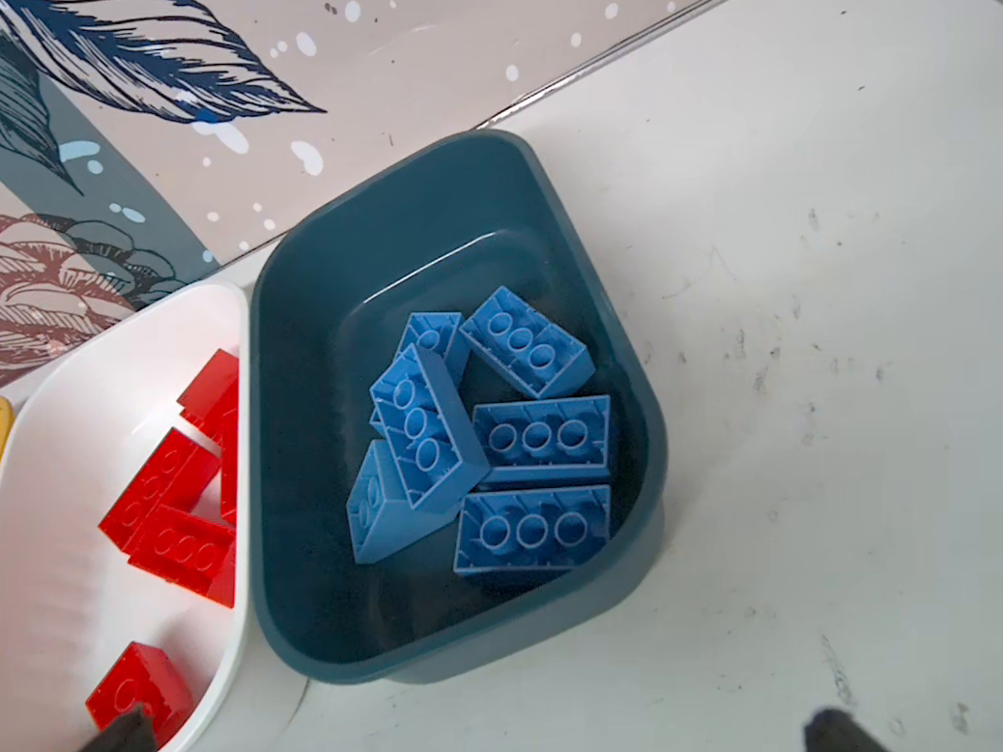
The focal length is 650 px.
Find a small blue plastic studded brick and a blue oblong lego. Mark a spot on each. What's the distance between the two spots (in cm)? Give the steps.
Small blue plastic studded brick: at (429, 434), depth ≈ 27.9 cm
Blue oblong lego: at (538, 358), depth ≈ 30.9 cm
Offset across the image ≈ 5.8 cm
Depth offset = 30.9 − 27.9 = 3.0 cm
Straight-line distance = √(offset across the image² + depth offset²) = √(5.8² + 3.0²) = 6.5 cm
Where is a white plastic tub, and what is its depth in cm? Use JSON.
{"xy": [55, 607], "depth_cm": 34.5}
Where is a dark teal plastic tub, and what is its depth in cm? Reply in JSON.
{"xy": [455, 224], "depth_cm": 38.1}
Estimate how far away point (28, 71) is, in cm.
42.5
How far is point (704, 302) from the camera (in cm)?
31.3
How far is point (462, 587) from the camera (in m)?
0.28
